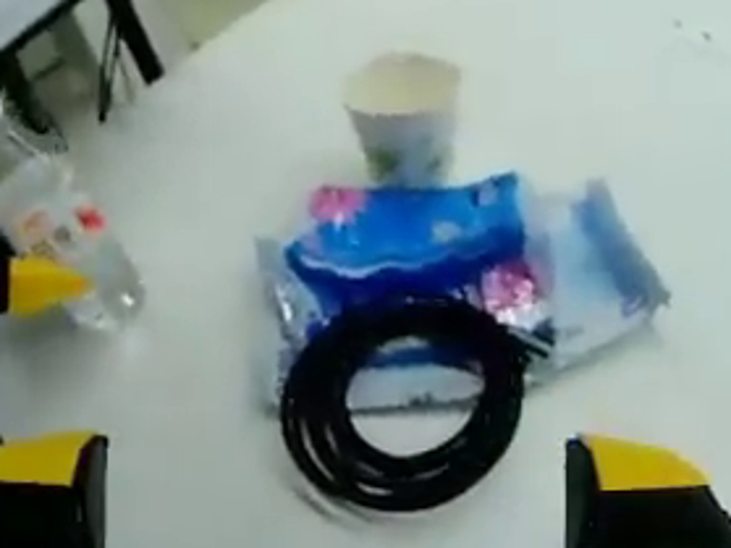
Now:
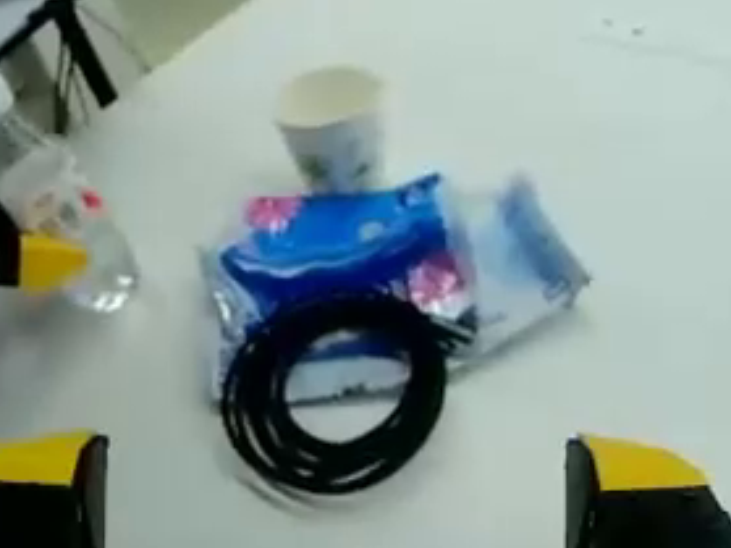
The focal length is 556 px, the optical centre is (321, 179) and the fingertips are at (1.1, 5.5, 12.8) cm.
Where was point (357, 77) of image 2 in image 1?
[434, 65]
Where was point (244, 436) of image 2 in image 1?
[302, 445]
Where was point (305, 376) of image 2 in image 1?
[369, 383]
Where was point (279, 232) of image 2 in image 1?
[345, 227]
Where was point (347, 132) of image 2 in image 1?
[423, 122]
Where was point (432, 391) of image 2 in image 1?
[508, 406]
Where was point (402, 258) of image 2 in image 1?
[477, 262]
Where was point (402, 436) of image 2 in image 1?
[474, 452]
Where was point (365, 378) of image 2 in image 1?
[434, 389]
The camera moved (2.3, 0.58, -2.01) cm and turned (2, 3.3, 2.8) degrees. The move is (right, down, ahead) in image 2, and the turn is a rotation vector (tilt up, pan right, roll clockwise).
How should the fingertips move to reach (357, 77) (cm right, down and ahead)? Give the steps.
Match in image 1: (434, 65)
Lens distortion: too large to triangulate
Estimated depth ≈ 35.7 cm
Right of the camera ≈ 2.3 cm
Down from the camera ≈ -6.7 cm
From the fingertips = (right, down, depth) - fingertips = (2.3, -6.7, 35.7) - (1.1, 5.5, 12.8) = (1.2, -12.2, 22.9) cm
Between the fingers? no
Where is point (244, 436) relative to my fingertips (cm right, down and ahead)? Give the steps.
Match in image 1: (302, 445)
Lens distortion: too large to triangulate
Estimated depth ≈ 25.1 cm
Right of the camera ≈ -3.8 cm
Down from the camera ≈ 12.6 cm
From the fingertips = (right, down, depth) - fingertips = (-3.8, 12.6, 25.1) - (1.1, 5.5, 12.8) = (-4.9, 7.1, 12.3) cm
Between the fingers? no
